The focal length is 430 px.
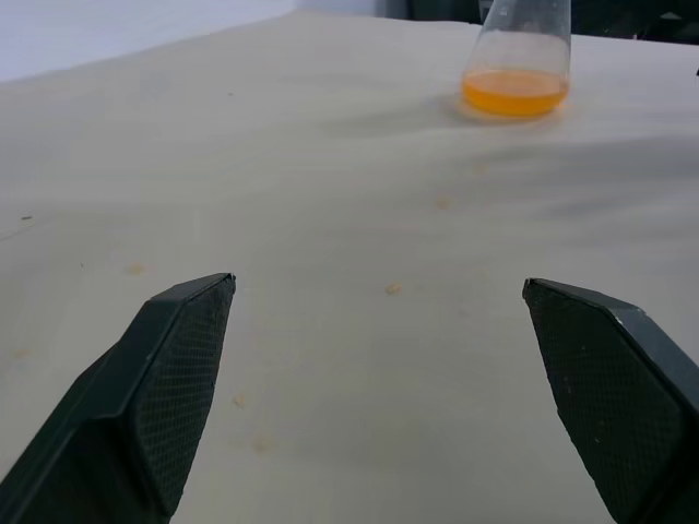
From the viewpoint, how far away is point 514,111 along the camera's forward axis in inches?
14.38

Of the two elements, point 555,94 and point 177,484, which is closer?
point 177,484

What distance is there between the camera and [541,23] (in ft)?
1.087

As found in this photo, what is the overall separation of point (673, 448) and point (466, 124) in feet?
1.131

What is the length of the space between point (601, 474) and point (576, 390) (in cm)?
1.4

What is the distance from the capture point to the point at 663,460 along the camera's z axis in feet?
0.194

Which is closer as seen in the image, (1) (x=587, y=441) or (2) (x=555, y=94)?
(1) (x=587, y=441)

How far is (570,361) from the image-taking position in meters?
0.082

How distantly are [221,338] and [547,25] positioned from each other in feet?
1.193

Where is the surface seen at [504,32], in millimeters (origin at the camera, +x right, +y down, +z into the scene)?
(128, -191, 348)

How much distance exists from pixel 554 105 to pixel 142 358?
39.5cm

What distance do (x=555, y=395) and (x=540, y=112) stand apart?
0.341 meters

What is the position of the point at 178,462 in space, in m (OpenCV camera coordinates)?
(-0.027, 0.032, 0.069)

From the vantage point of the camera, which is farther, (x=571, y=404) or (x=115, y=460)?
(x=571, y=404)

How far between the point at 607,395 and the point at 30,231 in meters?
0.301

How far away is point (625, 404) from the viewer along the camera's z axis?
6.6 centimetres

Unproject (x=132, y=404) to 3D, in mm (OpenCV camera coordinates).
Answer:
(-29, 19, 57)

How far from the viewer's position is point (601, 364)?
7.2 cm

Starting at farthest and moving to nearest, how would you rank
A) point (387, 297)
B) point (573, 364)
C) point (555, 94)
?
point (555, 94) → point (387, 297) → point (573, 364)

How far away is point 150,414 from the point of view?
0.200 feet

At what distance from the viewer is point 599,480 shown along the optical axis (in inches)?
2.83

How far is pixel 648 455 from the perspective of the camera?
62 millimetres

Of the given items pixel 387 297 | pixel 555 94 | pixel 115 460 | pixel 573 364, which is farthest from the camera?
pixel 555 94
